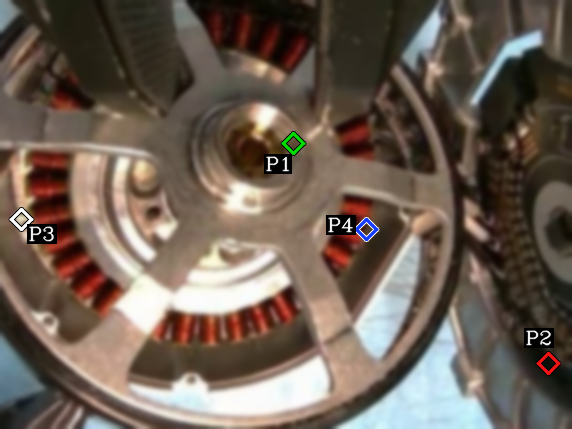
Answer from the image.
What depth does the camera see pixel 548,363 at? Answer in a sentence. Its depth is about 0.102 metres.
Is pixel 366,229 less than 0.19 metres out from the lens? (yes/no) yes
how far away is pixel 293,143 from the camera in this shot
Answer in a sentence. The camera is 0.098 metres from pixel 293,143.
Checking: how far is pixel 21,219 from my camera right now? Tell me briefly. 0.104 metres or so.
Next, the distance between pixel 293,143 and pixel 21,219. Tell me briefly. Around 0.048 metres.
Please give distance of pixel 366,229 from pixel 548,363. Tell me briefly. Estimated: 0.039 metres.
